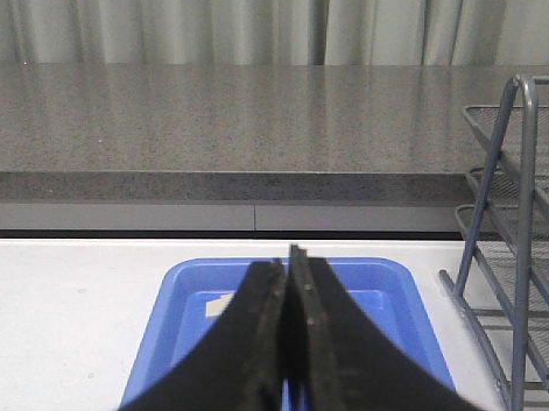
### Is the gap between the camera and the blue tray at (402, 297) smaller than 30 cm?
Nope

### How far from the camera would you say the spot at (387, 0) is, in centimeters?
Around 120.5 cm

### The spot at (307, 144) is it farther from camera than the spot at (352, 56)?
Nope

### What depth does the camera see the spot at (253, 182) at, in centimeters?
Around 71.6 cm

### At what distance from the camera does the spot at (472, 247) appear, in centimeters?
Around 56.8 cm

